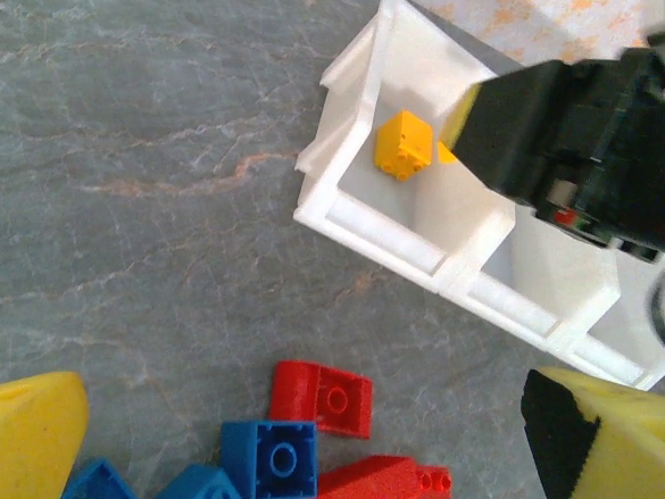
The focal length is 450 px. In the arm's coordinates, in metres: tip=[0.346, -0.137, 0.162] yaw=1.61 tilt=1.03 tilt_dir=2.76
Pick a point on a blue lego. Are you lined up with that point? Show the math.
Blue lego: at (267, 456)
Going straight down, the gripper lands at: (128, 420)
Gap right in the image: about 0.053 m
Gap up in the image: about -0.015 m
Image right, in the arm's axes = (cos(yaw), sin(yaw)) = (cos(1.61), sin(1.61)) = (-0.039, 0.999)
Image up, in the arm's axes = (-sin(yaw), cos(yaw)) = (-0.999, -0.039)
Move = gap right * image right + gap up * image up = 0.053 * (-0.039, 0.999) + (-0.015) * (-0.999, -0.039) = (0.013, 0.054) m
Target = tip + move = (0.346, -0.137) + (0.013, 0.054) = (0.359, -0.083) m
Distance to move = sqrt(0.013^2 + 0.054^2) = 0.056 m
Lined up (within 0.02 m)? 0.056 >= 0.02, so no
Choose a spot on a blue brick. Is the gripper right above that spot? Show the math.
Blue brick: at (98, 482)
Going straight down, the gripper lands at: (128, 420)
Gap right in the image: about -0.012 m
Gap up in the image: about -0.025 m
Image right, in the arm's axes = (cos(yaw), sin(yaw)) = (cos(1.61), sin(1.61)) = (-0.039, 0.999)
Image up, in the arm's axes = (-sin(yaw), cos(yaw)) = (-0.999, -0.039)
Move = gap right * image right + gap up * image up = -0.012 * (-0.039, 0.999) + (-0.025) * (-0.999, -0.039) = (0.025, -0.011) m
Target = tip + move = (0.346, -0.137) + (0.025, -0.011) = (0.371, -0.148) m
Distance to move = sqrt(0.025^2 + (-0.011)^2) = 0.027 m
Lined up (within 0.02 m)? 0.027 >= 0.02, so no
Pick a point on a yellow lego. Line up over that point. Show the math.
Yellow lego: at (404, 151)
Going straight down, the gripper lands at: (128, 420)
Gap right in the image: about 0.165 m
Gap up in the image: about 0.188 m
Image right, in the arm's axes = (cos(yaw), sin(yaw)) = (cos(1.61), sin(1.61)) = (-0.039, 0.999)
Image up, in the arm's axes = (-sin(yaw), cos(yaw)) = (-0.999, -0.039)
Move = gap right * image right + gap up * image up = 0.165 * (-0.039, 0.999) + 0.188 * (-0.999, -0.039) = (-0.194, 0.158) m
Target = tip + move = (0.346, -0.137) + (-0.194, 0.158) = (0.152, 0.021) m
Distance to move = sqrt((-0.194)^2 + 0.158^2) = 0.250 m
Lined up already (within 0.02 m)? 0.250 >= 0.02, so no
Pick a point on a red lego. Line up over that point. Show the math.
Red lego: at (332, 397)
Going straight down, the gripper lands at: (128, 420)
Gap right in the image: about 0.106 m
Gap up in the image: about 0.013 m
Image right, in the arm's axes = (cos(yaw), sin(yaw)) = (cos(1.61), sin(1.61)) = (-0.039, 0.999)
Image up, in the arm's axes = (-sin(yaw), cos(yaw)) = (-0.999, -0.039)
Move = gap right * image right + gap up * image up = 0.106 * (-0.039, 0.999) + 0.013 * (-0.999, -0.039) = (-0.017, 0.105) m
Target = tip + move = (0.346, -0.137) + (-0.017, 0.105) = (0.329, -0.032) m
Distance to move = sqrt((-0.017)^2 + 0.105^2) = 0.106 m
Lined up already (within 0.02 m)? 0.106 >= 0.02, so no
